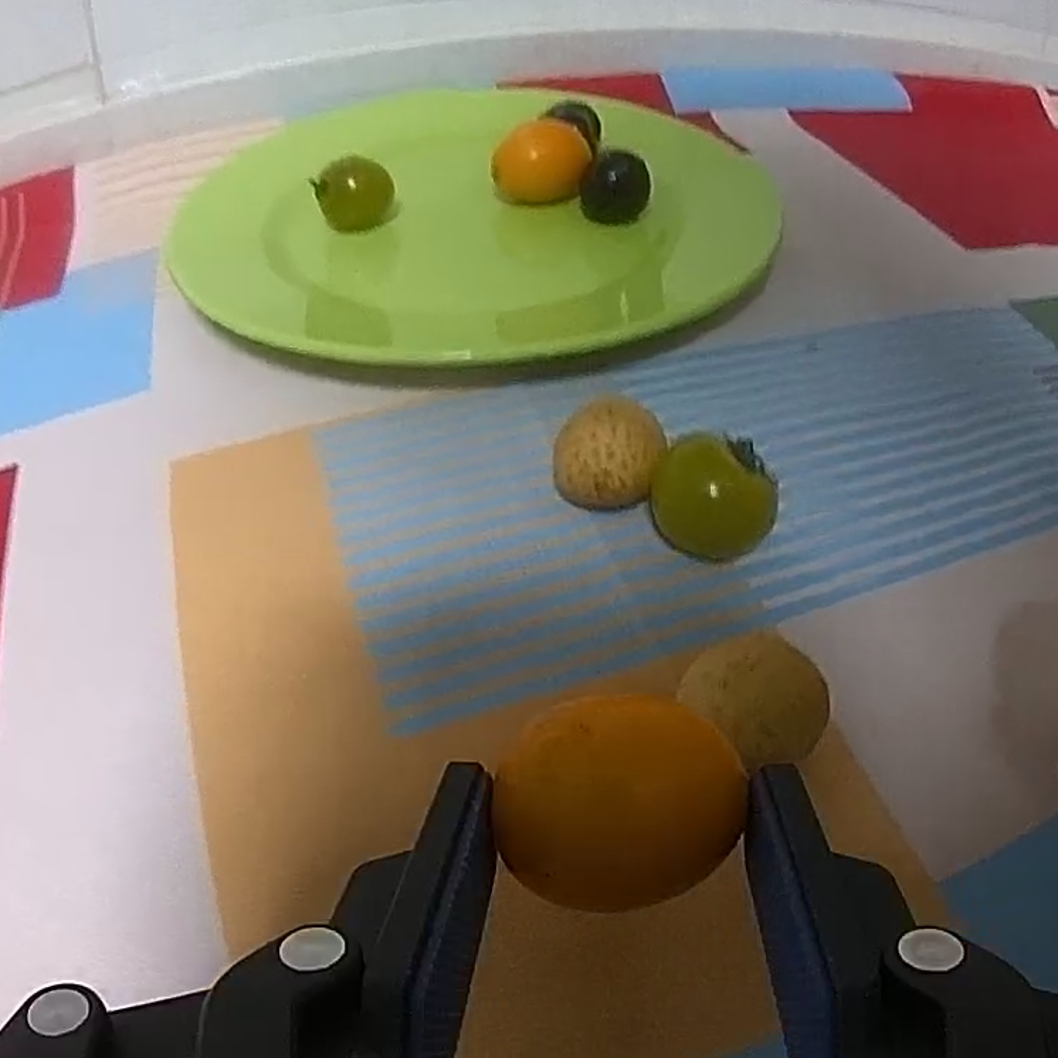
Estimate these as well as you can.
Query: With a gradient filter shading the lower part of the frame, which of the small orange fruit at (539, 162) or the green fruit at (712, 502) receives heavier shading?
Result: the green fruit
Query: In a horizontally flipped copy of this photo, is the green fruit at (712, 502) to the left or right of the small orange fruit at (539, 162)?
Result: left
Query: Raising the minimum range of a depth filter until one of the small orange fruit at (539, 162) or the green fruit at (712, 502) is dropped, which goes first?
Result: the green fruit
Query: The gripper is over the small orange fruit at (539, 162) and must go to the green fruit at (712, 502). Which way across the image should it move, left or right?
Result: right
